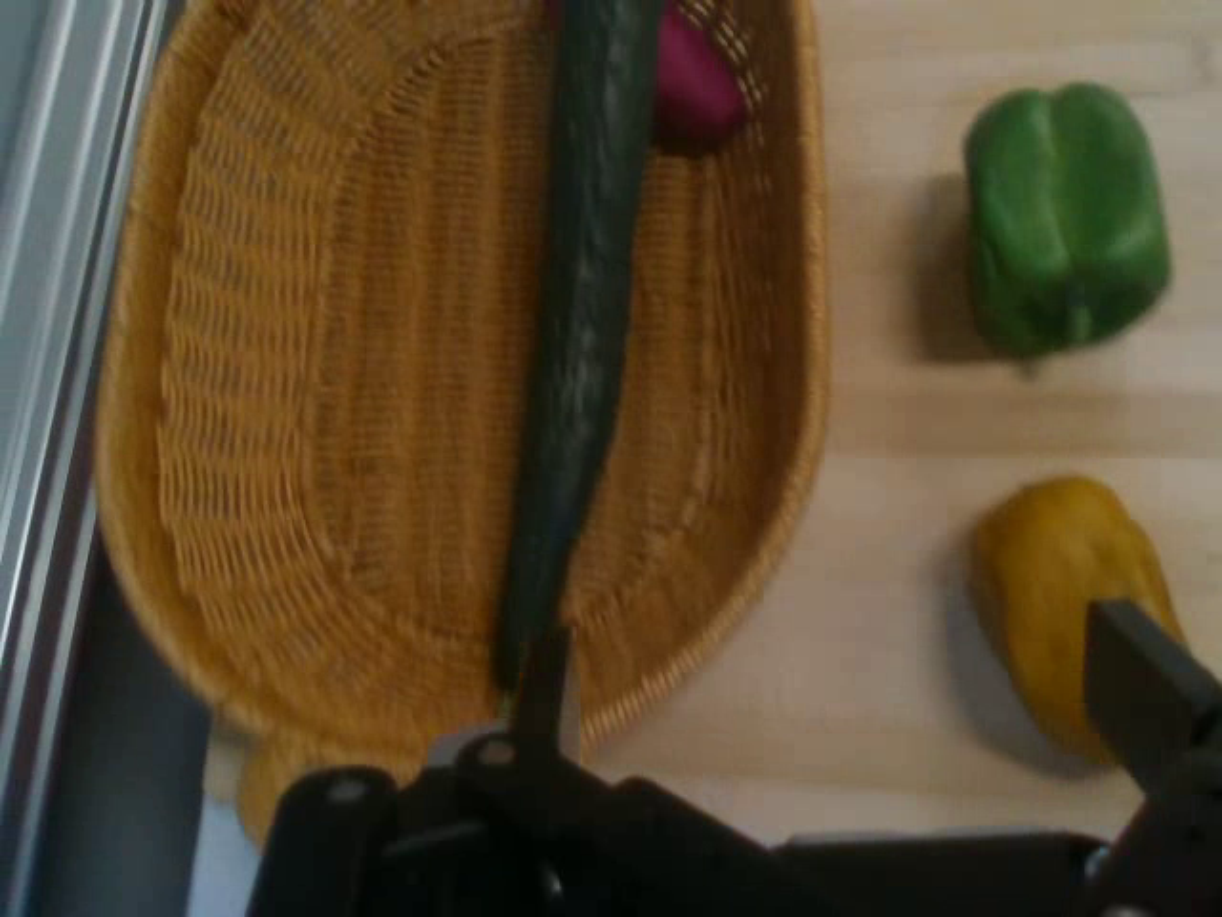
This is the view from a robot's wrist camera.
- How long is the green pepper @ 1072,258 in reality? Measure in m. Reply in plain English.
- At its longest, the green pepper @ 1072,258 measures roughly 0.086 m.
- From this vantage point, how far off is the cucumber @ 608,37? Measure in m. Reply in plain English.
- The camera is separated from the cucumber @ 608,37 by 0.412 m.
